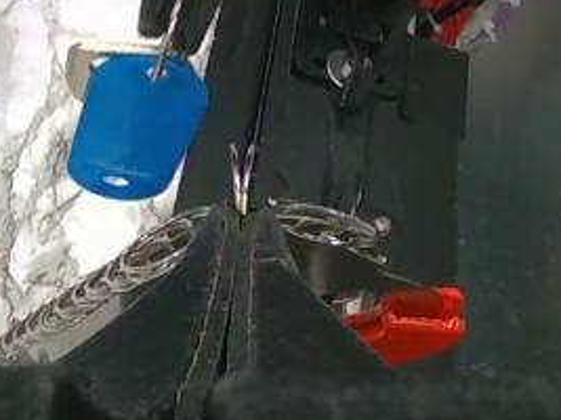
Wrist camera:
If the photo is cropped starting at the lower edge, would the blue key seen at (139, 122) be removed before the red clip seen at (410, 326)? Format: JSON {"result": "no"}
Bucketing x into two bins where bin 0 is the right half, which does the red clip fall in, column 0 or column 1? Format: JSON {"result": "column 0"}
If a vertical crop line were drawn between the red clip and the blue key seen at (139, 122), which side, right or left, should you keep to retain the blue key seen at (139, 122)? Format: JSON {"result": "left"}
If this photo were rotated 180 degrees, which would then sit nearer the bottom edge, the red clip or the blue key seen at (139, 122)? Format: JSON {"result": "the blue key"}
